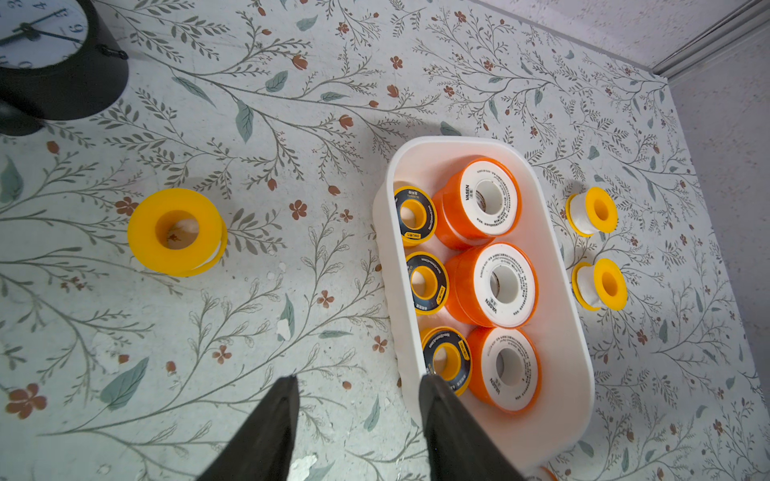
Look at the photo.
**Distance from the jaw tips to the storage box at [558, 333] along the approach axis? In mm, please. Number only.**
125

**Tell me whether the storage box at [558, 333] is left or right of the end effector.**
right

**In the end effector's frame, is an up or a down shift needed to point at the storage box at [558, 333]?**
down

